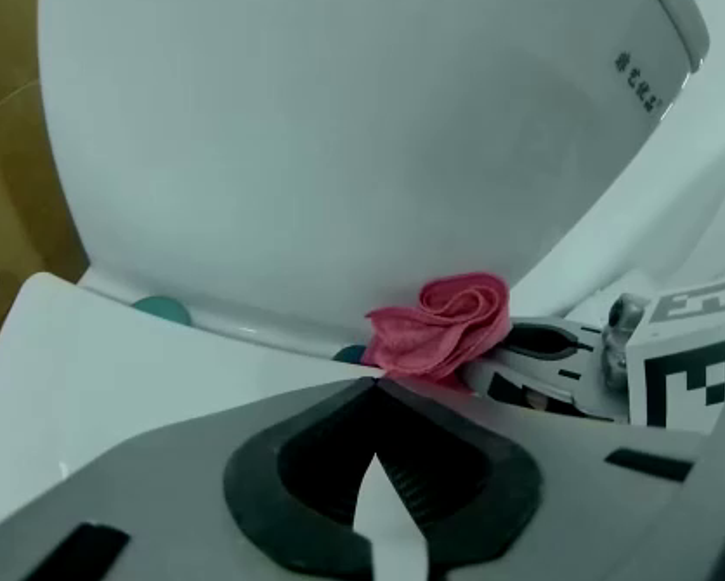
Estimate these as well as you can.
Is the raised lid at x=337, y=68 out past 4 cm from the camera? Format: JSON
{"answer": true}
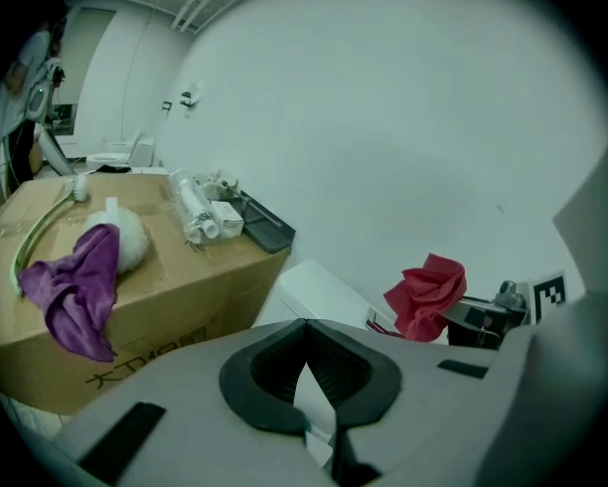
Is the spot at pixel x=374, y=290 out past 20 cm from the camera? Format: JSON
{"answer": true}
